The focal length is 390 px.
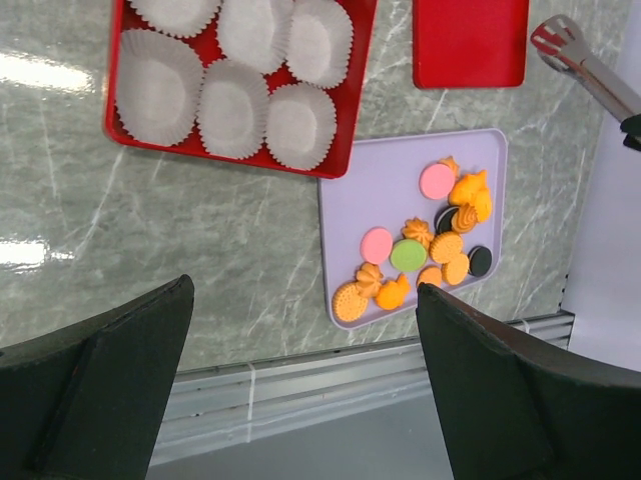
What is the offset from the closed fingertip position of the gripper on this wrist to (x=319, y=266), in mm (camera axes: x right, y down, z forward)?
(7, 9, 296)

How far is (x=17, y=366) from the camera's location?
0.066 meters

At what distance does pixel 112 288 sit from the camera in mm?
340

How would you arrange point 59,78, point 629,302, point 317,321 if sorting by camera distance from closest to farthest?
point 59,78
point 317,321
point 629,302

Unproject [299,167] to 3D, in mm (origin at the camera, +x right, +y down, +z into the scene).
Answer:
(-18, -72, 378)

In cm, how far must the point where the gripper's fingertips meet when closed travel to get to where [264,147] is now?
24.4

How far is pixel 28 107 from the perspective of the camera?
0.931 ft

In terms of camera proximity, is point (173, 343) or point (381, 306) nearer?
point (173, 343)

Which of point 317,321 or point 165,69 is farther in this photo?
point 317,321

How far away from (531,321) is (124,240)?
692 millimetres

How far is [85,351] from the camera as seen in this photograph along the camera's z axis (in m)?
0.082

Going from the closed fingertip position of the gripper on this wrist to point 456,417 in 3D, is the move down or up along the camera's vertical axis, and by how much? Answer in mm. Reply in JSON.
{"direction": "down", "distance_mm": 31}

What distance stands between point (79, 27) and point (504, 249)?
60.3 cm

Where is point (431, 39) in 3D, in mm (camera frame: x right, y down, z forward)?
(131, -237, 453)

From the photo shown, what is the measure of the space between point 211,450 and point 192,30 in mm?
410

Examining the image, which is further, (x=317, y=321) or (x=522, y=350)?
(x=317, y=321)

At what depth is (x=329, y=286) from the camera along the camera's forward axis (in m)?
0.445

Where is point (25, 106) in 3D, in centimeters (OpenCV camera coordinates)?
(-21.4, -9.9, 28.3)

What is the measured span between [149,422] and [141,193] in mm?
262

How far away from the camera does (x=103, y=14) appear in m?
0.294

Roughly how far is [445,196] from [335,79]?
9.08 inches

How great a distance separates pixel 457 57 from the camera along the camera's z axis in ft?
1.569

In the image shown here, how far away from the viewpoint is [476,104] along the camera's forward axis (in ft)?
1.699

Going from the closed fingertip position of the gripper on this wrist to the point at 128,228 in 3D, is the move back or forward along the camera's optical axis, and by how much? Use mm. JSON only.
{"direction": "forward", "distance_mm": 186}

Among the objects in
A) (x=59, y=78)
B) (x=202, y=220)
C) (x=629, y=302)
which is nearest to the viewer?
(x=59, y=78)

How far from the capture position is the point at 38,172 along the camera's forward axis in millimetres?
295
